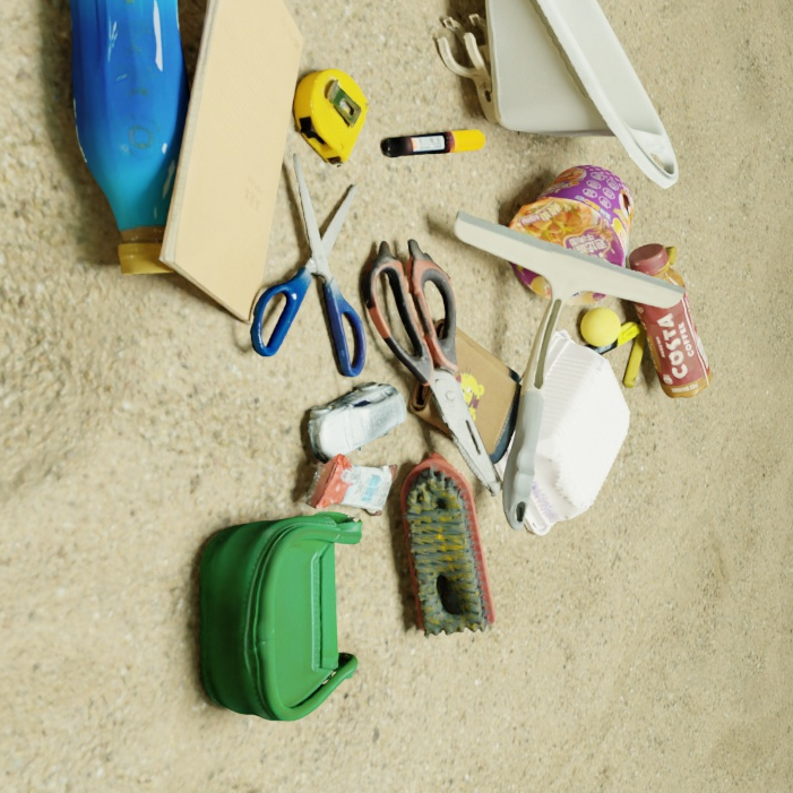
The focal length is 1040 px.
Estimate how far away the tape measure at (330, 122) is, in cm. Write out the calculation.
Edge pixels: (331, 68), (331, 164)
Real size ≈ 6.9 cm
Apparent size = 164 - 68 = 96 px
Depth = focal length × real size / apparent size = 1040 × 6.9 / 96 = 74.8 cm
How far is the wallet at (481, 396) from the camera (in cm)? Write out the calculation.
Edge pixels: (415, 387), (504, 454)
Real size ≈ 9.5 cm
Apparent size = √((504 - 415)² + (454 - 387)²) = 111 px
Depth = focal length × real size / apparent size = 1040 × 9.5 / 111 = 89.0 cm
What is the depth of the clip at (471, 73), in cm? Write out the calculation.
Edge pixels: (476, 14), (492, 123)
Real size ≈ 9.5 cm
Apparent size = √((492 - 476)² + (123 - 14)²) = 110 px
Depth = focal length × real size / apparent size = 1040 × 9.5 / 110 = 89.8 cm
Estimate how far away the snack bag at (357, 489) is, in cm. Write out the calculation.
Edge pixels: (314, 478), (389, 493)
Real size ≈ 5.7 cm
Apparent size = √((389 - 314)² + (493 - 478)²) = 76 px
Depth = focal length × real size / apparent size = 1040 × 5.7 / 76 = 78.0 cm
